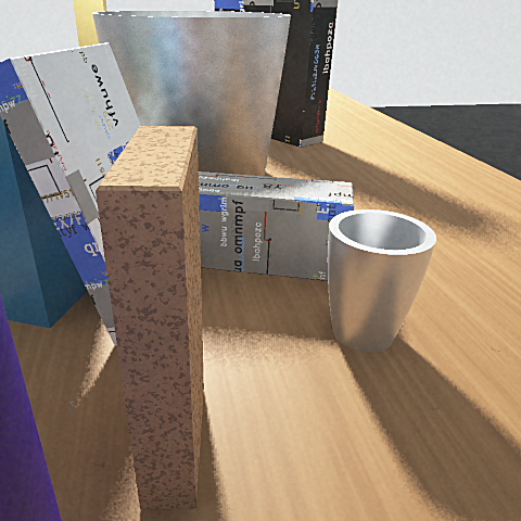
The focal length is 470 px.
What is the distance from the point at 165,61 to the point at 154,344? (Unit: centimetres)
26.3 cm.

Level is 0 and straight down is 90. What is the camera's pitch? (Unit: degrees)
29 degrees.

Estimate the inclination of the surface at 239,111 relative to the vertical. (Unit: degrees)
7 degrees.

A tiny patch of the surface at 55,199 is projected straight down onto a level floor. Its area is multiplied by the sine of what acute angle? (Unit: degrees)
0 degrees.

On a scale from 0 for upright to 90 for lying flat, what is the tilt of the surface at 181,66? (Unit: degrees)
6 degrees.

